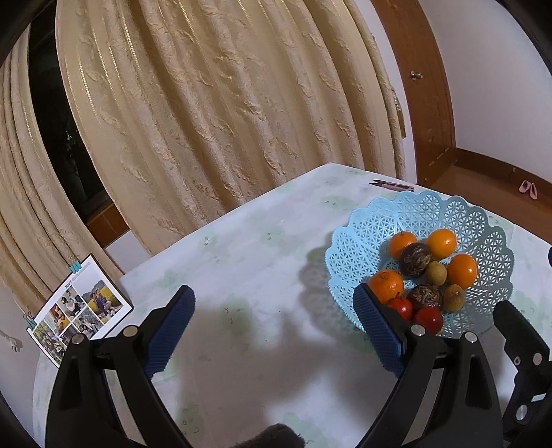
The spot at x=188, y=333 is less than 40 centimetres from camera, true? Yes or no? Yes
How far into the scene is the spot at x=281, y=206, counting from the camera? 45 centimetres
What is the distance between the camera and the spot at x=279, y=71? 61 centimetres
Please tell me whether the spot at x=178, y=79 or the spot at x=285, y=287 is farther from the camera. The spot at x=178, y=79
